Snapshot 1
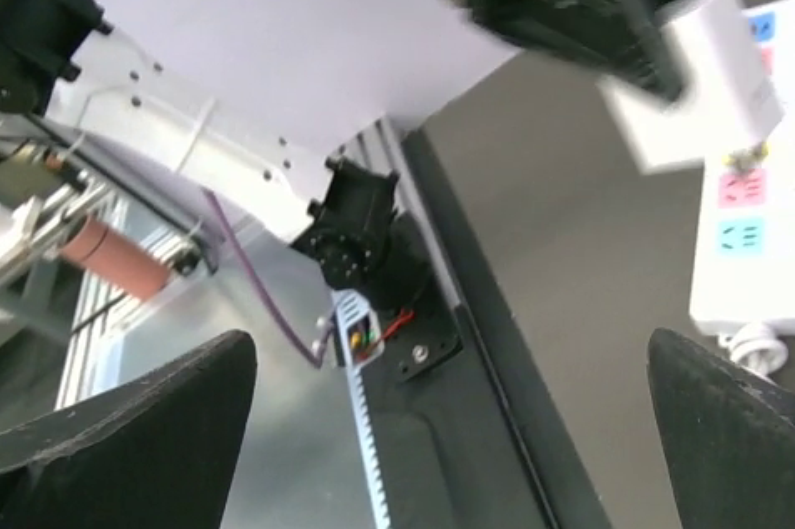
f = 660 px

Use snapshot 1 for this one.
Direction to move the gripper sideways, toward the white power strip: right.
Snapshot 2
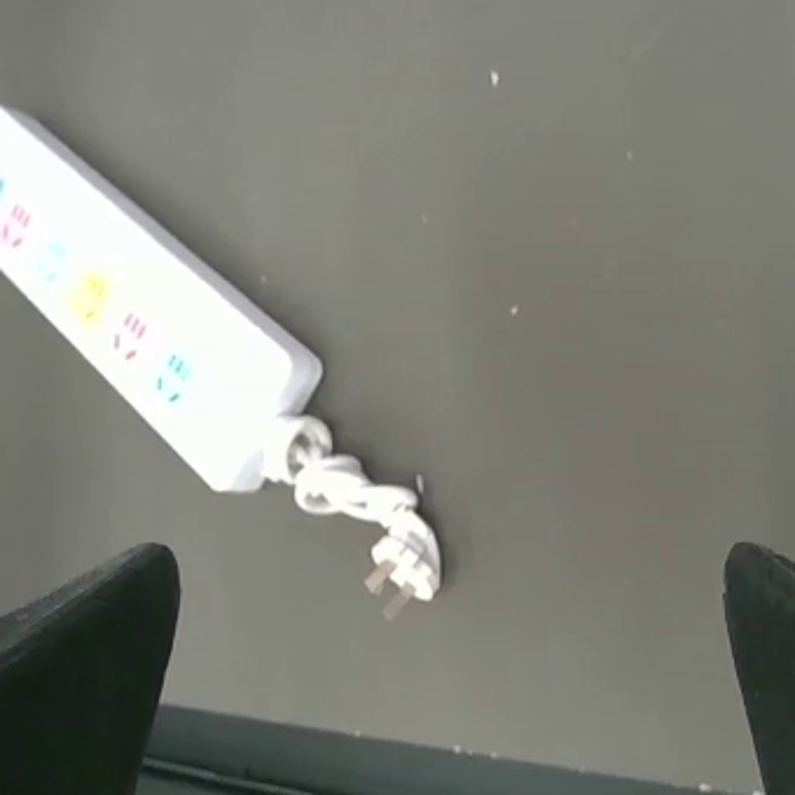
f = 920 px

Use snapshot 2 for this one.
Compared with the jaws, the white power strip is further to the left in the image.
